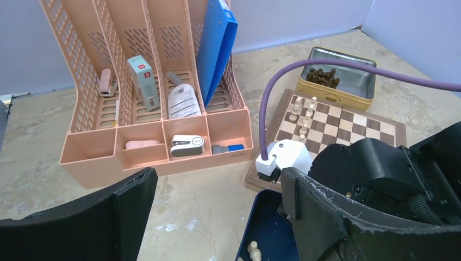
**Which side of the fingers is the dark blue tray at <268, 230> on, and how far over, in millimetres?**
right 66 millimetres

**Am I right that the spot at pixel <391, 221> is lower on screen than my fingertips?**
yes

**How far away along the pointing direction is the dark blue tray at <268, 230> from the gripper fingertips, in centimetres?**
6.2 centimetres

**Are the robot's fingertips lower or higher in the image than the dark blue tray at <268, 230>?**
higher

